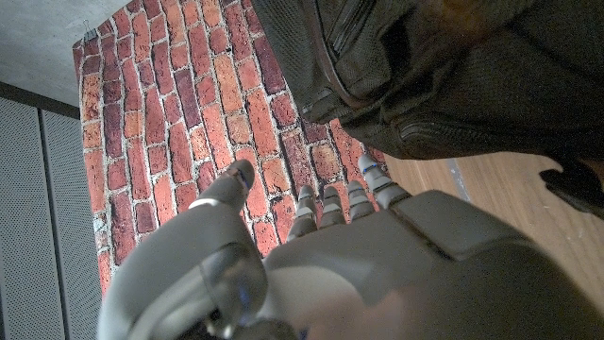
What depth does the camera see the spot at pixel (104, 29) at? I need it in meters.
0.79 m
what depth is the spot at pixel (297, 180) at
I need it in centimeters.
54 cm
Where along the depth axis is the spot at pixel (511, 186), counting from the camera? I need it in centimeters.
18 cm
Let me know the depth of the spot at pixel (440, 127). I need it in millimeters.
103 mm
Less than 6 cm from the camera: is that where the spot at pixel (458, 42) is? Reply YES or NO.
NO
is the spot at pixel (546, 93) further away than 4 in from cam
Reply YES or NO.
NO
